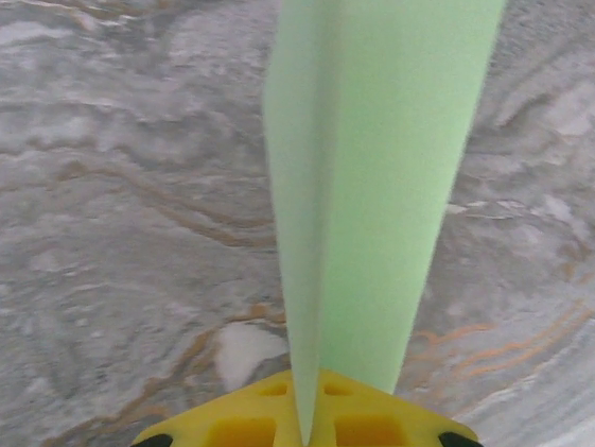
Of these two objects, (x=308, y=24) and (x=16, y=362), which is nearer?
(x=16, y=362)

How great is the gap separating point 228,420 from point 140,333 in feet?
0.228

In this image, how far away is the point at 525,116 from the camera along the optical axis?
0.455 feet

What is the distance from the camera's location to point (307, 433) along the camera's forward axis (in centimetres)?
6.2

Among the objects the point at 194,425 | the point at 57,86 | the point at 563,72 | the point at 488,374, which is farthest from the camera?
the point at 57,86

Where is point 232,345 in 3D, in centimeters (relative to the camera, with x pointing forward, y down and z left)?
(12.4, 3.7, 1.9)

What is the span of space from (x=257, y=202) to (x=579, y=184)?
102 millimetres

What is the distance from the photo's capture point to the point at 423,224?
127mm

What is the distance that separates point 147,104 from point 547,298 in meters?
0.149

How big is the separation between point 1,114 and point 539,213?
197 millimetres

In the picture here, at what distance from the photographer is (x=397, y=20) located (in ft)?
0.447

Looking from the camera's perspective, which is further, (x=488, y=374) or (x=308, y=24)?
(x=308, y=24)

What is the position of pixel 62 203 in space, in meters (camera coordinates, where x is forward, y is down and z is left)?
(0.146, -0.007, 0.083)

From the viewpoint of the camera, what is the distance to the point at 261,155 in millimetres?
144

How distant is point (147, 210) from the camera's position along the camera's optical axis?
0.141 metres

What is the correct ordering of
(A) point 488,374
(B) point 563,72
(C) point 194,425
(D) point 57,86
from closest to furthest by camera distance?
(C) point 194,425 < (A) point 488,374 < (B) point 563,72 < (D) point 57,86

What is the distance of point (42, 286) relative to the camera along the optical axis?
13.6cm

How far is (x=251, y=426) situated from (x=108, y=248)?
0.302 ft

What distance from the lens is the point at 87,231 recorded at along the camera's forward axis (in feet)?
0.463

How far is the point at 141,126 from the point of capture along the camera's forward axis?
153mm

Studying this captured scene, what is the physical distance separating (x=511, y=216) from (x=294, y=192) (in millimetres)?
68

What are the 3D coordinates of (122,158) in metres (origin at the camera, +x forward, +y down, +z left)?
(0.149, -0.023, 0.063)
